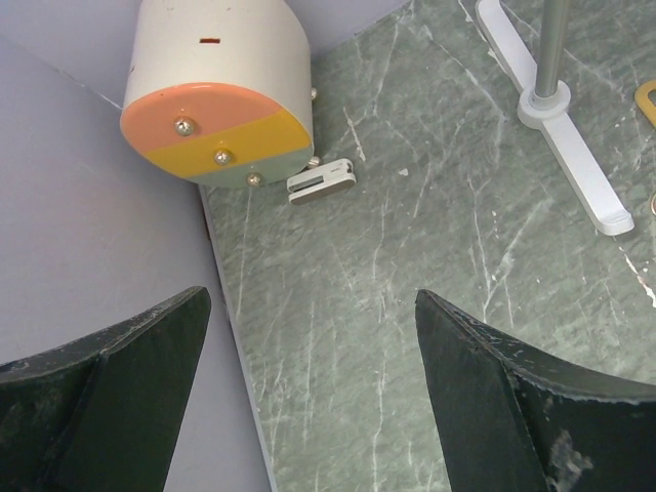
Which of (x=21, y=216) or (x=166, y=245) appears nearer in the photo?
(x=21, y=216)

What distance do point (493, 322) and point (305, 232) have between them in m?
0.289

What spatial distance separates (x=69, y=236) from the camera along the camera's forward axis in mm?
453

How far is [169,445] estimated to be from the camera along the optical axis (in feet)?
0.403

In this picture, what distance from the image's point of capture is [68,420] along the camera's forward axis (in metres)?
0.076

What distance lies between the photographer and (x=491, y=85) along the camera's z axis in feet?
1.808

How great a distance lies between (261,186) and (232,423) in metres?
0.364

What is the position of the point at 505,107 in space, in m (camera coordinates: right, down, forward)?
(0.241, -0.190, 0.536)

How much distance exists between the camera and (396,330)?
52.4 centimetres

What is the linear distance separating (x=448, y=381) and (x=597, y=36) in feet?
1.935

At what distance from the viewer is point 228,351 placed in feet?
2.032

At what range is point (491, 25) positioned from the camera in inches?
21.65

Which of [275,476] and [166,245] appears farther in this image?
[166,245]

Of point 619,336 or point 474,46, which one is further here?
point 474,46

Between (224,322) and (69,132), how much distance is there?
0.345 meters

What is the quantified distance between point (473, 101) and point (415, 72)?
104 millimetres

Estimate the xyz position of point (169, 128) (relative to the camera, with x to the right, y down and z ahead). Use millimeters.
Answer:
(-188, -143, 477)

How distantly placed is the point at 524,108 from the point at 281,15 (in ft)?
1.070

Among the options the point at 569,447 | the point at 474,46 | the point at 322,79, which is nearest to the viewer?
the point at 569,447

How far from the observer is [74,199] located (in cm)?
48.2

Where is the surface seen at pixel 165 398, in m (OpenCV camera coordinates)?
(-0.049, 0.045, 0.120)

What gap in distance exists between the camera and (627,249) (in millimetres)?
444

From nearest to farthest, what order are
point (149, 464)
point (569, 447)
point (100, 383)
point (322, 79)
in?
point (569, 447) → point (100, 383) → point (149, 464) → point (322, 79)
